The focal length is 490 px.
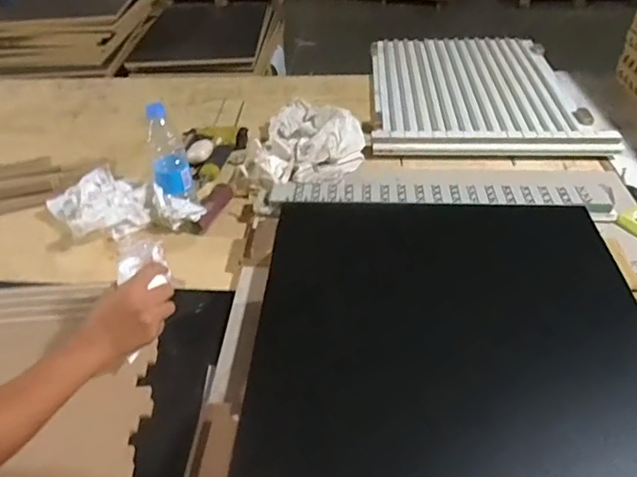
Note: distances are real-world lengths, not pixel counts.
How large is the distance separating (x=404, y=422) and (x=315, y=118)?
643 millimetres

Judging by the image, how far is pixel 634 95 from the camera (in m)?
1.17

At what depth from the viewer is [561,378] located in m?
0.63

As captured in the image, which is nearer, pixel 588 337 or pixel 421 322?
pixel 588 337

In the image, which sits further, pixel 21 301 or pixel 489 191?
pixel 489 191

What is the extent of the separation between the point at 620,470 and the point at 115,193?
0.86 m

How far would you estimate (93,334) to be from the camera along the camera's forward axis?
1.919ft

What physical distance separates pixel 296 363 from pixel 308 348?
32 mm

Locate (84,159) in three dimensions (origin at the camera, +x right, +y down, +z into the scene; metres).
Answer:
(-0.520, -0.175, 1.091)

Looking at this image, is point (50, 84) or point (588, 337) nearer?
point (588, 337)

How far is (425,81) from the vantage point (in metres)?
1.27

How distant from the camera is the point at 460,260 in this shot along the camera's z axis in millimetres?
746

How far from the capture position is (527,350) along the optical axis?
65.8 centimetres

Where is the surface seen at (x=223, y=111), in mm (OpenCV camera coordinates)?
(-237, -317, 1223)

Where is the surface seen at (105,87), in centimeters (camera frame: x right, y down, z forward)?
(-59.1, -41.8, 136.0)

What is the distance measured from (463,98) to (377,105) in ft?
0.69

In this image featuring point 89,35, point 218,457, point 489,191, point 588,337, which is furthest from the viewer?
point 89,35

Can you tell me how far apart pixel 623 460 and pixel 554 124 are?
75.1cm

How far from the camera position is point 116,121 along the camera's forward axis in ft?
3.95

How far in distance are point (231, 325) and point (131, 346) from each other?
152mm

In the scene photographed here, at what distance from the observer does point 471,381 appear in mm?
710

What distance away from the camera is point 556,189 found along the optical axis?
0.86 meters

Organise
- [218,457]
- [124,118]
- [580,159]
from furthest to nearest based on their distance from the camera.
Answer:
1. [124,118]
2. [580,159]
3. [218,457]
